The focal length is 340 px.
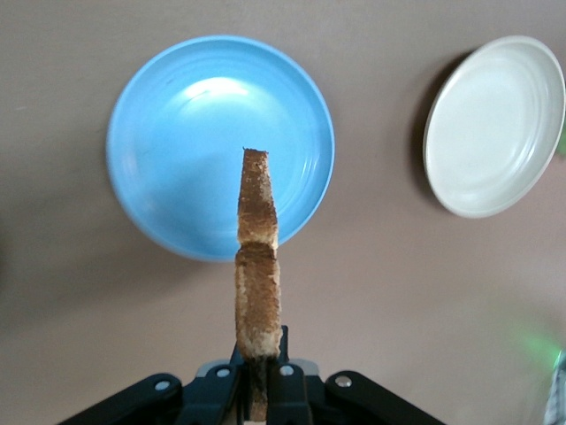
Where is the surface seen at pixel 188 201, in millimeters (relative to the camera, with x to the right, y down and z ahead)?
(-90, -14, 316)

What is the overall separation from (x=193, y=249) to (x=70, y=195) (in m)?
0.116

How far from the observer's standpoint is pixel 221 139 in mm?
308

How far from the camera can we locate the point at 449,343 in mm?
529

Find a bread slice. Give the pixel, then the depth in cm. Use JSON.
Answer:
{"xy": [255, 301], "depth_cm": 11.3}

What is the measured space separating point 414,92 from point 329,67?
0.104 metres

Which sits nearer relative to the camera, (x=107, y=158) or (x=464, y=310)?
(x=107, y=158)

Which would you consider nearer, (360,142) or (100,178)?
(100,178)

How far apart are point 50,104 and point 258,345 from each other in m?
0.273

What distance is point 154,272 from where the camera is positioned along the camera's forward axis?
344 millimetres

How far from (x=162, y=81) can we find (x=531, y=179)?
0.445 metres

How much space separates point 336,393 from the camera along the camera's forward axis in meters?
0.104

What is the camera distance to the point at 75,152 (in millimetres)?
288

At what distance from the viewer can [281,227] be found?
1.145ft

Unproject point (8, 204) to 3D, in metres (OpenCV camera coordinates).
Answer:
(-0.233, -0.010, 0.286)

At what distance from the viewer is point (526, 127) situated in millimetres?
418

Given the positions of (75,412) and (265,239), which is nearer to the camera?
(265,239)

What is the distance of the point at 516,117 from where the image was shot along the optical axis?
41.1 centimetres
